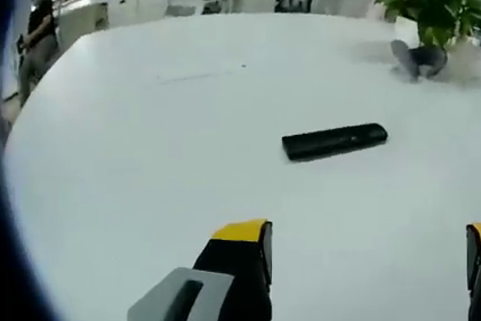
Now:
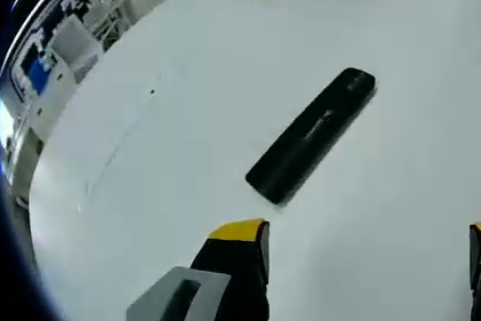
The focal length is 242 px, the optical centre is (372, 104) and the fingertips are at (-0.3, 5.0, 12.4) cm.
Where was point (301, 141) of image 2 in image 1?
[327, 140]
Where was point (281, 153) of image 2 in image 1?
[313, 140]
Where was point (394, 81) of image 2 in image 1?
[401, 146]
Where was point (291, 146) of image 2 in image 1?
[320, 139]
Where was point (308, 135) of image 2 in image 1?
[333, 140]
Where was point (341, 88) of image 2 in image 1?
[365, 131]
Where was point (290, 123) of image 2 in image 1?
[327, 129]
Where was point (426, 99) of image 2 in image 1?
[414, 163]
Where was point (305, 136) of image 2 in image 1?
[332, 140]
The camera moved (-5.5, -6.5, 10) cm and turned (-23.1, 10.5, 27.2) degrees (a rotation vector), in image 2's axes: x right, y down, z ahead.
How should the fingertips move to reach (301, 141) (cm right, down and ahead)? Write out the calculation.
In image 1: (327, 140)
Lens distortion: small
Without the rotation = (327, 140) rotated by (23.1, -10.5, -27.2) degrees = (279, 73)
Disparity in y = 73 - 141 = -68 px
Pixels from centre = 73 - 104 = -31 px
Depth = (focal length * move down - pixels from centre * move ahead) / disparity = (242 * (-6.5) - (-31) * 10) / (-68) = (-1573 - (-310)) / (-68) = -1263 / (-68) = 18.6 cm
Right of the camera ≈ -5.7 cm
Down from the camera ≈ 2.9 cm
Offset = (right, down, depth) - fingertips = (-5.7, 2.9, 18.6) - (-0.3, 5.0, 12.4) = (-5.4, -2.1, 6.2) cm
Between the fingers? no
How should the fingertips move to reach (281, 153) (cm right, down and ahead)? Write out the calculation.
In image 1: (313, 140)
Lens distortion: small
Without the rotation = (313, 140) rotated by (23.1, -10.5, -27.2) degrees = (266, 79)
Disparity in y = 79 - 153 = -74 px
Pixels from centre = 79 - 104 = -25 px
Depth = (focal length * move down - pixels from centre * move ahead) / disparity = (242 * (-6.5) - (-25) * 10) / (-74) = (-1573 - (-250)) / (-74) = -1323 / (-74) = 17.9 cm
Right of the camera ≈ -7.2 cm
Down from the camera ≈ 3.8 cm
Offset = (right, down, depth) - fingertips = (-7.2, 3.8, 17.9) - (-0.3, 5.0, 12.4) = (-6.9, -1.2, 5.5) cm
Between the fingers? no
